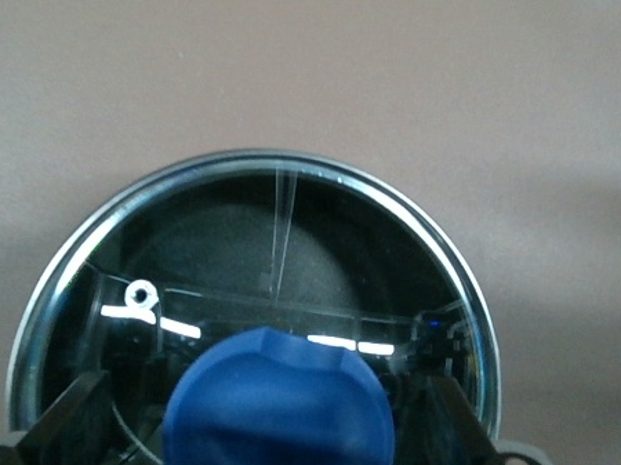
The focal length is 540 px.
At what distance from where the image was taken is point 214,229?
10.00 inches

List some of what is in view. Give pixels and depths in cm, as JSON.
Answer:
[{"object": "blue knob", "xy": [276, 433], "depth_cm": 13.9}]

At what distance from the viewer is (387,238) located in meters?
0.242

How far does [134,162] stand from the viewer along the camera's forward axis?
26.8 centimetres

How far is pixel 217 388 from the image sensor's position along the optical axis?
13.8cm

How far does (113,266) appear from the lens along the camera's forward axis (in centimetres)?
20.0

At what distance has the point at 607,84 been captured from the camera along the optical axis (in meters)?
0.305

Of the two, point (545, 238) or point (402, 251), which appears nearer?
point (402, 251)

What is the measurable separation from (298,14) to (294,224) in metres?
0.115

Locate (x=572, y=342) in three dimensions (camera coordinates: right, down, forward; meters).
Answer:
(0.143, 0.060, 0.296)

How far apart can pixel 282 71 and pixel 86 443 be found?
204 millimetres

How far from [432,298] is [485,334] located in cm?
3.0

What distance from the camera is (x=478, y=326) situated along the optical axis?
202mm

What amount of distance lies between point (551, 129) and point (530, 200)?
4.3 centimetres

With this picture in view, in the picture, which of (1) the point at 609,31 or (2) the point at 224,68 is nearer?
(2) the point at 224,68

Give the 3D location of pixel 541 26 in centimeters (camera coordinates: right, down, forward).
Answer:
(13.3, -11.8, 30.1)

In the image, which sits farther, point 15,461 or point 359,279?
point 359,279

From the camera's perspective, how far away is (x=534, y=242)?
0.969 feet
